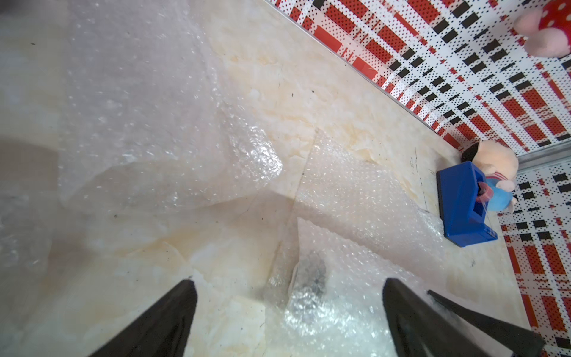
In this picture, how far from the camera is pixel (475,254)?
43.4 centimetres
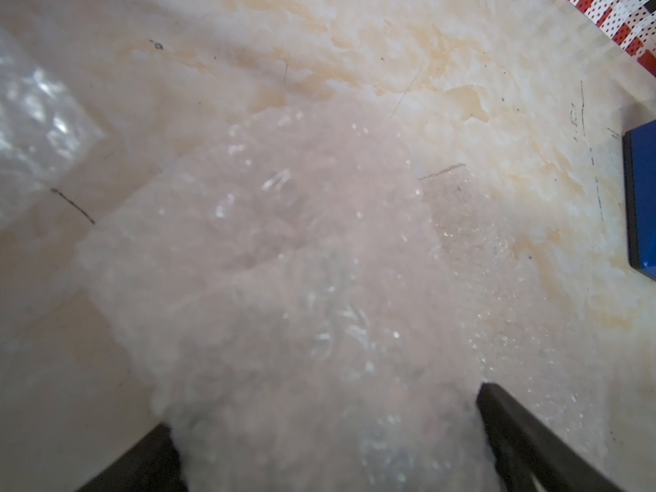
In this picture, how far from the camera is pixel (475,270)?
16.7 centimetres
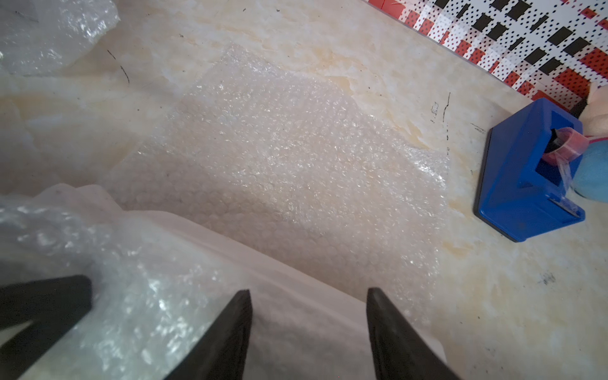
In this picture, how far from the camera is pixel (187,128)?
21.7 centimetres
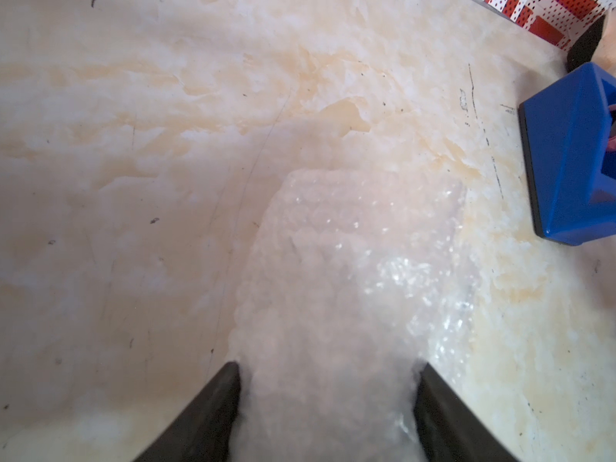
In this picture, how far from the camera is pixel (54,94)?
13.3 centimetres
